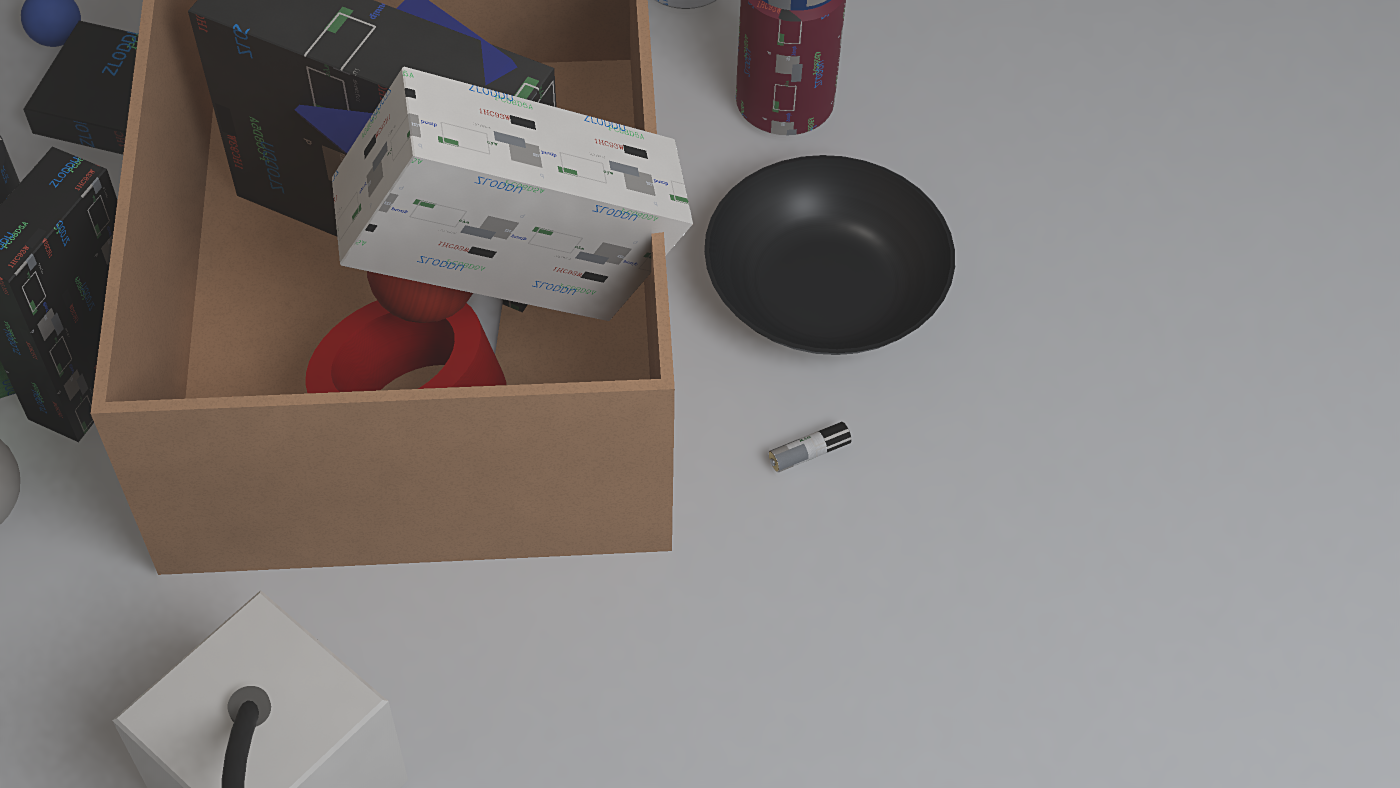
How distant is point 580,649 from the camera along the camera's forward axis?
1146 millimetres

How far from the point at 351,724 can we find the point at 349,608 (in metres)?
0.161

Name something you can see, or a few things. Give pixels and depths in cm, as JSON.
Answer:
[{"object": "box", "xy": [55, 287], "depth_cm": 112.9}, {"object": "battery", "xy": [810, 447], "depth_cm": 121.1}]

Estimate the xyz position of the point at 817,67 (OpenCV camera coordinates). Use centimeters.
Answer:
(7.7, -21.4, 131.2)

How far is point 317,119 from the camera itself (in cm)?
119.4

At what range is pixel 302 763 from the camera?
993 mm

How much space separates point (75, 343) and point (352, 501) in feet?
0.661

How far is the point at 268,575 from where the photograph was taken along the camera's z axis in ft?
3.835

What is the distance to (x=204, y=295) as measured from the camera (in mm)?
1278

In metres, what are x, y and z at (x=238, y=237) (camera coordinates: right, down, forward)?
(-0.301, -0.102, 1.305)

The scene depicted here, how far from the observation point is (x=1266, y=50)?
1.422m

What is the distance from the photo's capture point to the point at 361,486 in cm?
110.2

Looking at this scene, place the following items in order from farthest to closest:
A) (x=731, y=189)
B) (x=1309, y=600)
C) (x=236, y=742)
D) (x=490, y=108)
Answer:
(x=731, y=189) > (x=1309, y=600) > (x=490, y=108) > (x=236, y=742)

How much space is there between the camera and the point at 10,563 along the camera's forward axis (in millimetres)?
1170

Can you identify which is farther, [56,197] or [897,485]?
[897,485]

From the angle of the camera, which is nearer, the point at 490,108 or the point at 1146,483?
the point at 490,108

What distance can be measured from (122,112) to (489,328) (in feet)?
1.009

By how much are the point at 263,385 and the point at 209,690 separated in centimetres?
27.5
